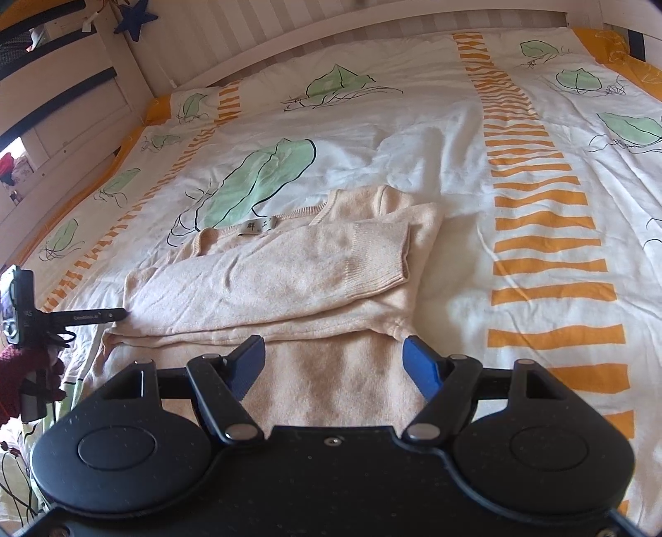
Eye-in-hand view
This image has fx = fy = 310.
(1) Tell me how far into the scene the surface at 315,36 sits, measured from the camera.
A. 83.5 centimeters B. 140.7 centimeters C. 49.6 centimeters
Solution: A
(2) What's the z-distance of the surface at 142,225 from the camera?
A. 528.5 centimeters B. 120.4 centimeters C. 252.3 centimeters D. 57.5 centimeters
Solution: D
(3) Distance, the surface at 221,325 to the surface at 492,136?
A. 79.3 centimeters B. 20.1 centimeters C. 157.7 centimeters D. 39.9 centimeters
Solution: D
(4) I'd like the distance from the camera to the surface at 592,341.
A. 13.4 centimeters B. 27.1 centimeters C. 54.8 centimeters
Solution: A
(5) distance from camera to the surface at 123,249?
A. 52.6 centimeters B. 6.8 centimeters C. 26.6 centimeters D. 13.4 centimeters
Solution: A
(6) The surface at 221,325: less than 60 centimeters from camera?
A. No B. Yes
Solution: B
